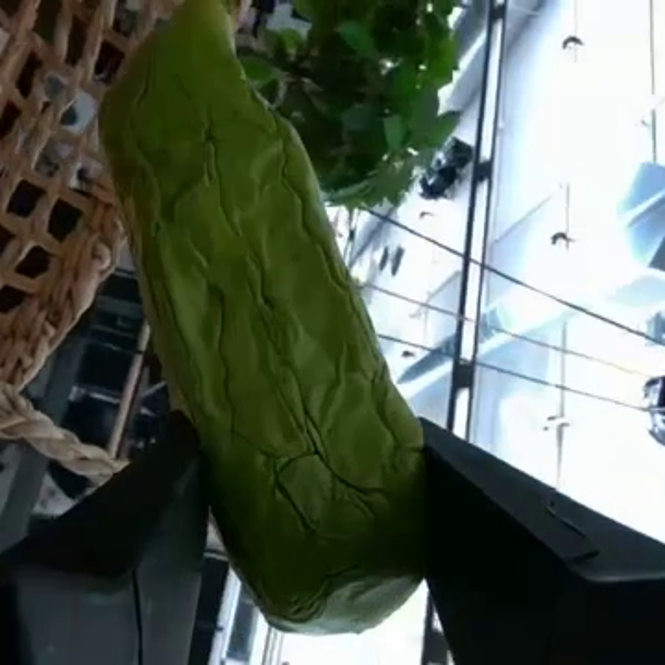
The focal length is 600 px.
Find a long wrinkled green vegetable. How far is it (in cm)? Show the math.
Location: (252, 316)
Opposite edges: (144, 41), (378, 624)
Size in pixels = √((378 - 144)² + (624 - 41)²) = 628 px
Real size ≈ 11.0 cm
Distance from the camera = focal length · real size / size in pixels = 600 · 11.0 / 628 = 10.5 cm
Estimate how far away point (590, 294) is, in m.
2.897
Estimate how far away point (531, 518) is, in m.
0.067
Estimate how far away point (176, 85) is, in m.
0.108
